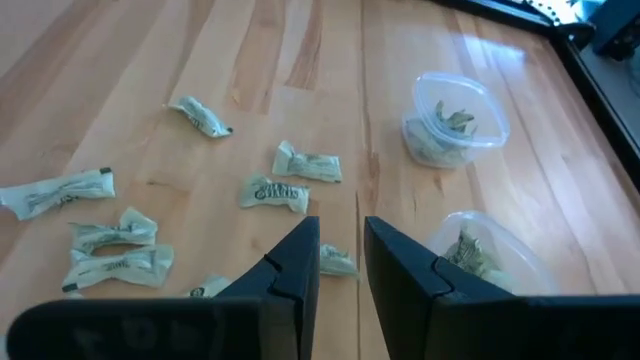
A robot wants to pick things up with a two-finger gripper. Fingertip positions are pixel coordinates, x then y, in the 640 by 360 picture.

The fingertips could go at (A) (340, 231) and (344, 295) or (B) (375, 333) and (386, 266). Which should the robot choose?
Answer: A

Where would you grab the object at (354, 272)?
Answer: [[303, 261], [374, 265]]

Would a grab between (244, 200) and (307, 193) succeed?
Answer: No

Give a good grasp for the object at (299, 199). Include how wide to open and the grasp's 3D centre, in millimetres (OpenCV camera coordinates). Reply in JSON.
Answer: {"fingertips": [[274, 219], [280, 173]], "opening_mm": 42, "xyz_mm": [-32, 14, 259]}

